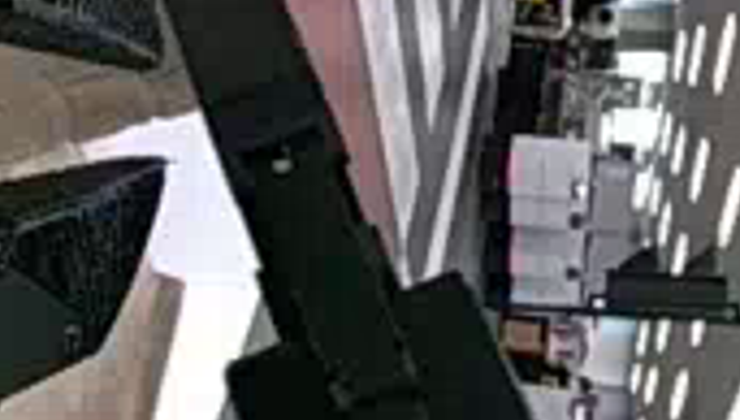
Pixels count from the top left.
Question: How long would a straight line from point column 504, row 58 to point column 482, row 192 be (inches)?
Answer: 55.2 in

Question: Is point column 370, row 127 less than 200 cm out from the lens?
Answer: No

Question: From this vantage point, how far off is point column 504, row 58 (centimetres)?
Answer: 933.2 cm

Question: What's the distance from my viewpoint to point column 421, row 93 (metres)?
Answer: 5.792 m

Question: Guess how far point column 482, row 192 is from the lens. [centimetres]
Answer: 910.8 cm

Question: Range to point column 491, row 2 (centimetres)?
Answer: 831.2 cm

